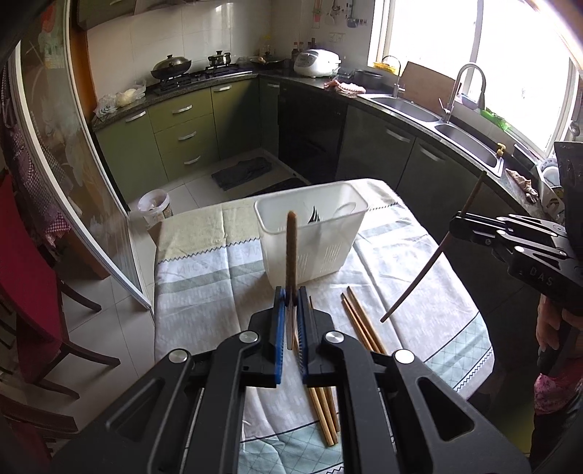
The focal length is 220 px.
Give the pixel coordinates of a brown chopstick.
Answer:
[292,252]

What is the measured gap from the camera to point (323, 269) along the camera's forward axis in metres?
0.37

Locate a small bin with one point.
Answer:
(155, 206)

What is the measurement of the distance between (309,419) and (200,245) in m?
0.37

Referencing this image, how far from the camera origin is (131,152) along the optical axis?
120.0cm

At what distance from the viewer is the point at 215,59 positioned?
4.218 ft

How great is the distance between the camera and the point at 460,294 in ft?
1.19

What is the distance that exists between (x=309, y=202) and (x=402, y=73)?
1.45 metres

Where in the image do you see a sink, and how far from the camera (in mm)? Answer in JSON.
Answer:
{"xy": [437, 117], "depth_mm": 946}

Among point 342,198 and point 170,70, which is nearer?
point 342,198

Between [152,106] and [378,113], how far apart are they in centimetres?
136.1

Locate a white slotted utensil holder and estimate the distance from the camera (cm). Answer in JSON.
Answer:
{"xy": [312, 235], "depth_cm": 27.8}

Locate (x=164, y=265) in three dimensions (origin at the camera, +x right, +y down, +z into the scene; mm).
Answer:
(-246, 52, 389)

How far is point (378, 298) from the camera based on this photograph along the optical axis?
0.37 metres

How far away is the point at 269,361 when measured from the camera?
0.220 feet

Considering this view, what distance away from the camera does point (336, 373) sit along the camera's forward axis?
2.51 inches

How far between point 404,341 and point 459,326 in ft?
0.46

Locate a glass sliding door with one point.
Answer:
(47, 175)

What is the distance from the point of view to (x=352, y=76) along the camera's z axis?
116.6cm

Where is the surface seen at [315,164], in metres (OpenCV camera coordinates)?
(0.174, -0.498, 1.439)

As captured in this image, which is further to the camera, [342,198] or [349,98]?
[349,98]

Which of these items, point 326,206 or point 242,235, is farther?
point 242,235
